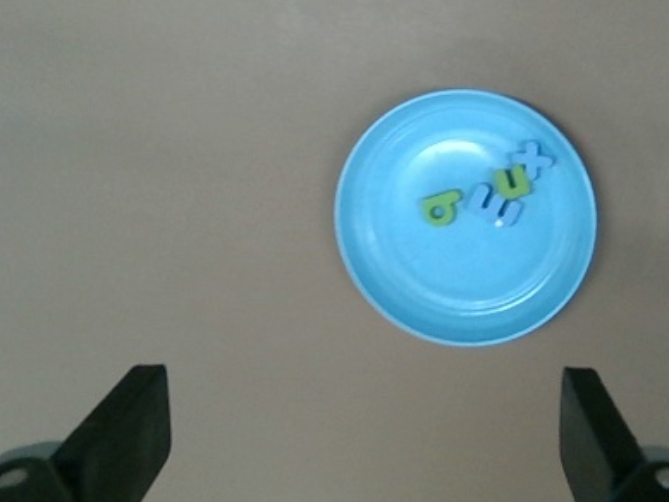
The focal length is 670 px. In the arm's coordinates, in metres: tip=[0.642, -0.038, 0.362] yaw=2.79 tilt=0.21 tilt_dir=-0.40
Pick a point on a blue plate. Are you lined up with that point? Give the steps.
Blue plate: pixel (463, 196)
Spot straight below the gripper: (489, 196)
Gap right in the image ≈ -0.020 m
Gap up in the image ≈ -0.001 m
Image right, in the arm's axes = (cos(yaw), sin(yaw)) = (cos(2.79), sin(2.79)) = (-0.939, 0.344)
Image up, in the arm's axes = (-sin(yaw), cos(yaw)) = (-0.344, -0.939)
Move = gap right · image right + gap up · image up = -0.020 · (-0.939, 0.344) + (-0.001) · (-0.344, -0.939) = (0.019, -0.006) m
Target = tip + move = (0.642, -0.038) + (0.019, -0.006) = (0.661, -0.044) m
Length of the move = √(0.019² + (-0.006)²) = 0.01992 m
Lined up (within 0.02 m)? 0.01992 < 0.02, so yes
